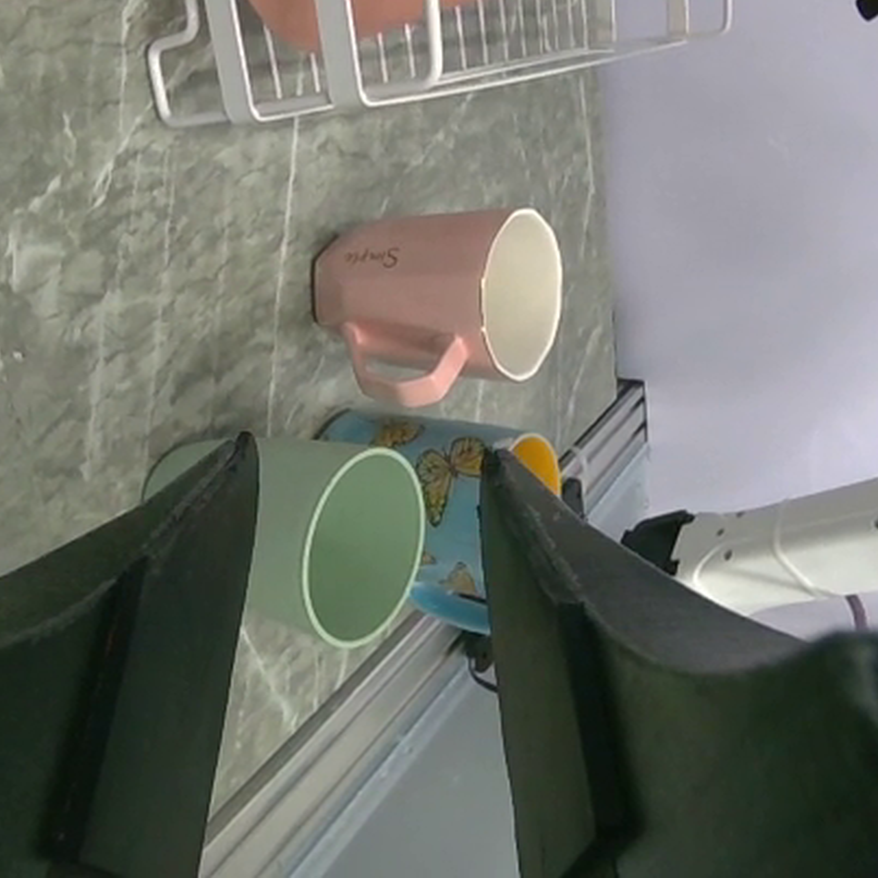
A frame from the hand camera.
Along the viewing direction, how far away is the pale pink cup at (445,295)?
Answer:
39 centimetres
How deep is the blue butterfly mug relative to the fingertips, in the gripper's pointing direction?
Answer:
15 centimetres
which way to nudge the arm for the blue butterfly mug, left or right
Answer:
right
To center the gripper on the pale pink cup at (445,295), go left or right?
Answer:
right
7 centimetres forward along the gripper axis — would that still leave it short of the mint green cup at (340,528)?
Answer:
yes
